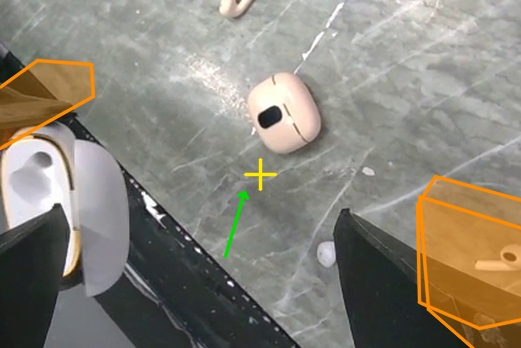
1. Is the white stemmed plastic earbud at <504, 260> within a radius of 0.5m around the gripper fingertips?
yep
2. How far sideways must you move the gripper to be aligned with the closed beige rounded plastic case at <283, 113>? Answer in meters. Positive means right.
0.050
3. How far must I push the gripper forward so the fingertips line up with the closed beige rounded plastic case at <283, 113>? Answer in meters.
0.155
